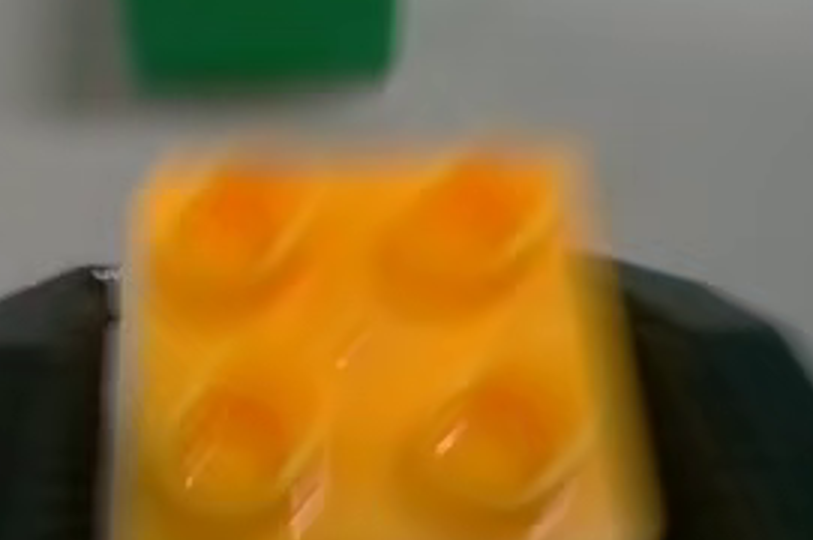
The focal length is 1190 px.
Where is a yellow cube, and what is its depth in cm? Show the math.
Position in the image: (391, 505)
Edges: (122, 439), (641, 433)
Apparent size = √((641 - 122)² + (439 - 433)²) = 519 px
Real size ≈ 3.7 cm
Distance = focal length × real size / apparent size = 1190 × 3.7 / 519 = 8.5 cm
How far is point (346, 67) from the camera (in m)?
0.135
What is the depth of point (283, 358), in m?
0.082
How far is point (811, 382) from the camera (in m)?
0.078
